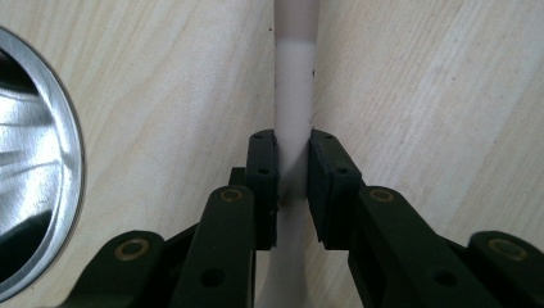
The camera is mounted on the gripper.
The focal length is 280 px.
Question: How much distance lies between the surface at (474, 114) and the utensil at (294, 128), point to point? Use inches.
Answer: 3.2 inches

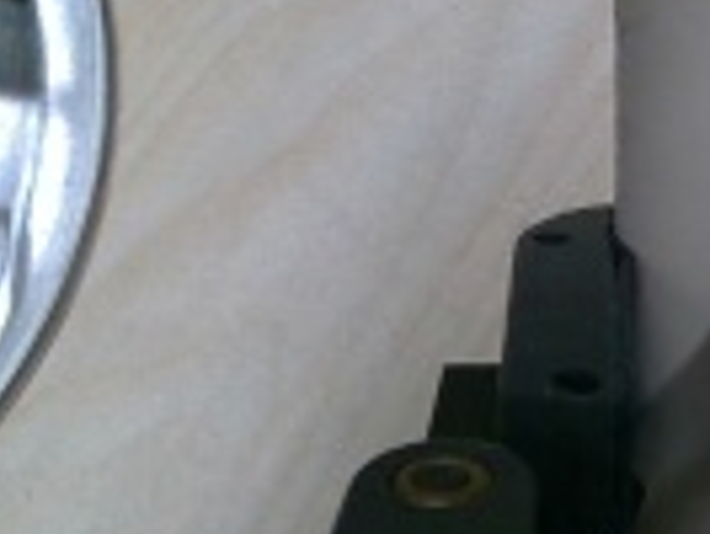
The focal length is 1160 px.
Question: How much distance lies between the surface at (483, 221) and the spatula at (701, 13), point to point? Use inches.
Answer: 3.1 inches

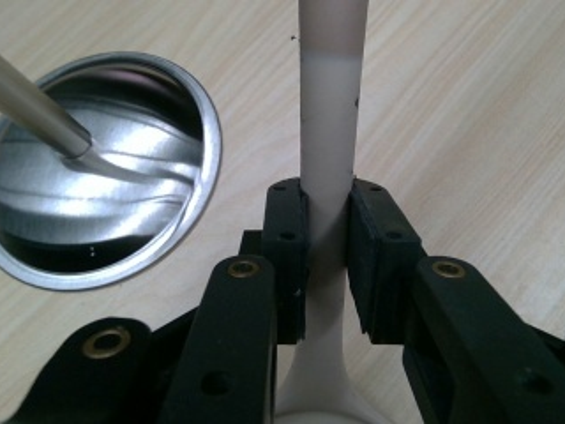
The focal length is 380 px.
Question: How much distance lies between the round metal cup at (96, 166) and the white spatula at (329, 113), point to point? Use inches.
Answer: 6.7 inches

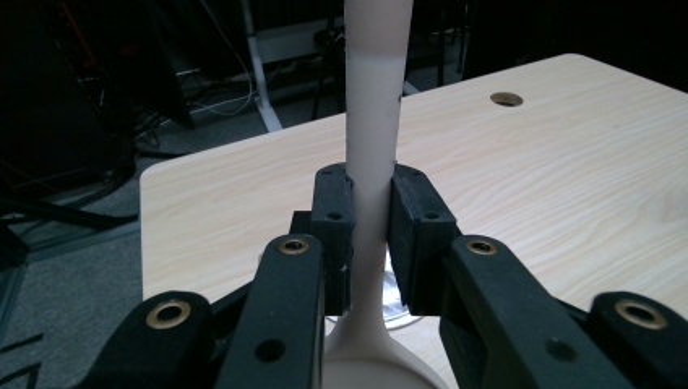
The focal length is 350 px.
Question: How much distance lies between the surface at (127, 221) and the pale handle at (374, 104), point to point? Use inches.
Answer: 54.3 inches

